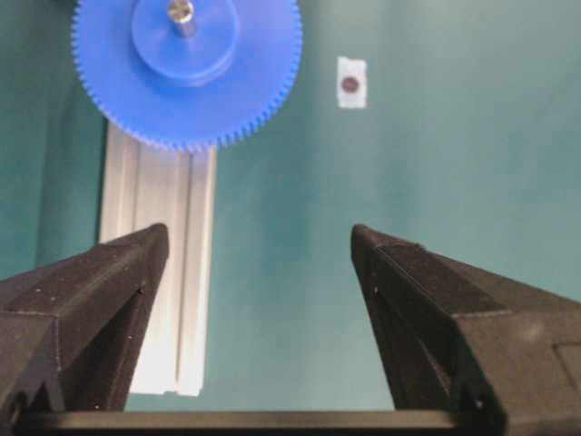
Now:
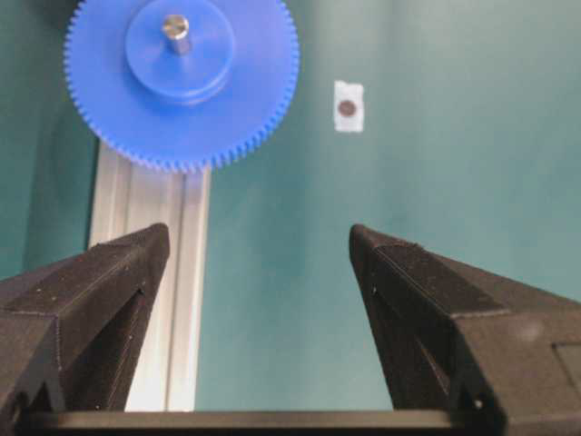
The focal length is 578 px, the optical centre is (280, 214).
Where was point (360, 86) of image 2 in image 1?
[363, 63]
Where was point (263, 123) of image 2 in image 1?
[267, 104]
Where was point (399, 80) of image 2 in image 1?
[402, 57]
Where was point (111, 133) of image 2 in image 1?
[119, 113]
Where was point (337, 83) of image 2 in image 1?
[340, 59]
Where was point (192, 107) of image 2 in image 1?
[196, 89]
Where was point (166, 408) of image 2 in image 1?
[177, 377]
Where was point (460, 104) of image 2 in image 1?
[462, 81]
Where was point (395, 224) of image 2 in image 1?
[396, 201]
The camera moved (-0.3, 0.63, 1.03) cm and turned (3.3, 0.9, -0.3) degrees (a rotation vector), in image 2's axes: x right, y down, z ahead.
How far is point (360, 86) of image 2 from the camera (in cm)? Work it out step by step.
In image 1: (363, 63)
Lens distortion: small
With the camera's turn undone = (363, 63) rotated by (-3.3, -0.9, 0.3) degrees = (353, 99)
Parallax in y = 99 − 86 = 13 px
Pixels from centre = 99 − 214 = -115 px
Depth = (focal length × move down − pixels from centre × move ahead) / parallax = (578 × 0.63 − (-115) × 1.03) / 13 = (364.14 − (-118.45)) / 13 = 482.59 / 13 = 37.1 cm
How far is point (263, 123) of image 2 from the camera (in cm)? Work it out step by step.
In image 1: (267, 104)
Lens distortion: small
With the camera's turn undone = (267, 104) rotated by (-3.3, -0.9, 0.3) degrees = (259, 138)
Parallax in y = 138 − 123 = 15 px
Pixels from centre = 138 − 214 = -76 px
Depth = (focal length × move down − pixels from centre × move ahead) / parallax = (578 × 0.63 − (-76) × 1.03) / 15 = (364.14 − (-78.28)) / 15 = 442.42 / 15 = 29.5 cm
